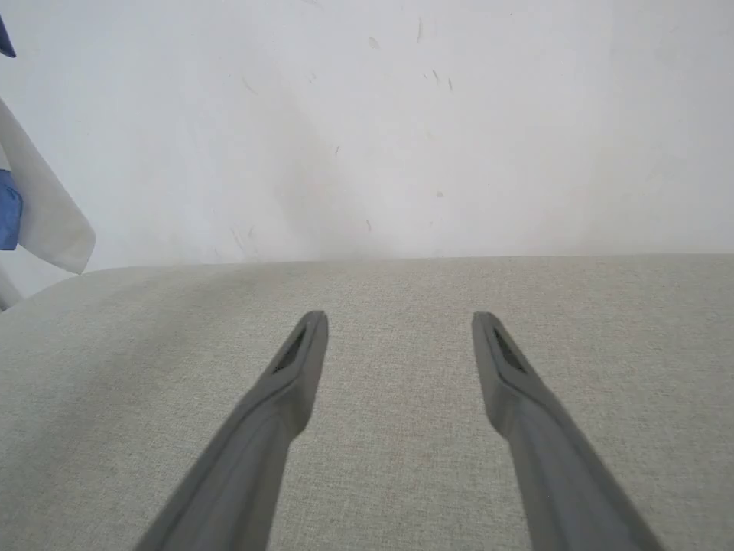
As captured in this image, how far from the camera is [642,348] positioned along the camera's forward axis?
0.881 feet

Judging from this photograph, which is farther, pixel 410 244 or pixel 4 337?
pixel 410 244

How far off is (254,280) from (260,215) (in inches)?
9.70

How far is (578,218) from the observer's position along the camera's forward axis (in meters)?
0.532

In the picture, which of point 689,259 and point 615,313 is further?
point 689,259

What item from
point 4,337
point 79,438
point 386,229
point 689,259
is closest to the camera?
point 79,438

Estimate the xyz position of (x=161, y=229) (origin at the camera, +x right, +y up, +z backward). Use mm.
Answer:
(-402, 91, -778)

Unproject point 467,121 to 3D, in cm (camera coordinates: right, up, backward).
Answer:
(13.8, 21.2, -50.7)

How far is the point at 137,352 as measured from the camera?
14.65 inches

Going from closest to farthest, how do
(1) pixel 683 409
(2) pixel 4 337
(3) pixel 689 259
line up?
(1) pixel 683 409 → (3) pixel 689 259 → (2) pixel 4 337

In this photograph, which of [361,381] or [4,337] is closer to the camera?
[361,381]

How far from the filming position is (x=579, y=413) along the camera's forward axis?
22.9 cm

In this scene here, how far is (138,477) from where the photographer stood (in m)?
0.253

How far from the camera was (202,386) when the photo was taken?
12.28 inches

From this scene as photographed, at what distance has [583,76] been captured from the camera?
1.442 feet

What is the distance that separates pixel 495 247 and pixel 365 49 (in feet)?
1.125

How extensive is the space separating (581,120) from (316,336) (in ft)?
1.697

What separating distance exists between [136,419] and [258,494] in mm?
282

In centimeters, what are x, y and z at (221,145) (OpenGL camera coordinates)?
(-23.6, 21.3, -63.7)

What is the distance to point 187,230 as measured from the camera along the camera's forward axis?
761 mm

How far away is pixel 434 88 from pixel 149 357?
0.456 metres

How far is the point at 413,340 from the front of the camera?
31.7 centimetres

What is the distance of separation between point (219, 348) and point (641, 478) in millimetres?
330
